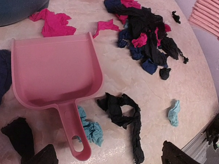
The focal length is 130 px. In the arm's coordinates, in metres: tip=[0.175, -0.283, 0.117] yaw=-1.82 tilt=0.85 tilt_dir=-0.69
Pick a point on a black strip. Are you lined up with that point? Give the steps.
Black strip: at (123, 117)
Spot straight below the gripper: (84, 141)
Offset right in the picture ≈ 0.073 m
Offset up in the picture ≈ 0.035 m
Picture right, in the arm's axes = (cos(yaw), sin(yaw)) = (cos(-1.82), sin(-1.82)) = (-0.247, -0.969)
Picture up, in the arm's axes = (-sin(yaw), cos(yaw)) = (0.969, -0.247)
Move = offset right × picture right + offset up × picture up = 0.073 × (-0.247, -0.969) + 0.035 × (0.969, -0.247) = (0.016, -0.079) m
Goal = tip + move = (0.175, -0.283) + (0.016, -0.079) = (0.191, -0.362) m
Length of the move = √(0.016² + (-0.079)²) = 0.081 m
Lined up (within 0.02 m)? 0.081 ≥ 0.02, so no
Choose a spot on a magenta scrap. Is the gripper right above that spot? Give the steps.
Magenta scrap: at (52, 22)
Spot straight below the gripper: (84, 141)
Offset right in the picture ≈ -0.065 m
Offset up in the picture ≈ 0.196 m
Picture right, in the arm's axes = (cos(yaw), sin(yaw)) = (cos(-1.82), sin(-1.82)) = (-0.247, -0.969)
Picture up, in the arm's axes = (-sin(yaw), cos(yaw)) = (0.969, -0.247)
Move = offset right × picture right + offset up × picture up = -0.065 × (-0.247, -0.969) + 0.196 × (0.969, -0.247) = (0.206, 0.015) m
Goal = tip + move = (0.175, -0.283) + (0.206, 0.015) = (0.381, -0.268) m
Length of the move = √(0.206² + 0.015²) = 0.207 m
Lined up (within 0.02 m)? 0.207 ≥ 0.02, so no
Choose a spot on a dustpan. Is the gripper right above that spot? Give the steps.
Dustpan: at (52, 66)
Spot straight below the gripper: (84, 141)
Offset right in the picture ≈ -0.048 m
Offset up in the picture ≈ 0.117 m
Picture right, in the arm's axes = (cos(yaw), sin(yaw)) = (cos(-1.82), sin(-1.82)) = (-0.247, -0.969)
Picture up, in the arm's axes = (-sin(yaw), cos(yaw)) = (0.969, -0.247)
Move = offset right × picture right + offset up × picture up = -0.048 × (-0.247, -0.969) + 0.117 × (0.969, -0.247) = (0.125, 0.018) m
Goal = tip + move = (0.175, -0.283) + (0.125, 0.018) = (0.300, -0.265) m
Length of the move = √(0.125² + 0.018²) = 0.126 m
Lined up (within 0.02 m)? 0.126 ≥ 0.02, so no
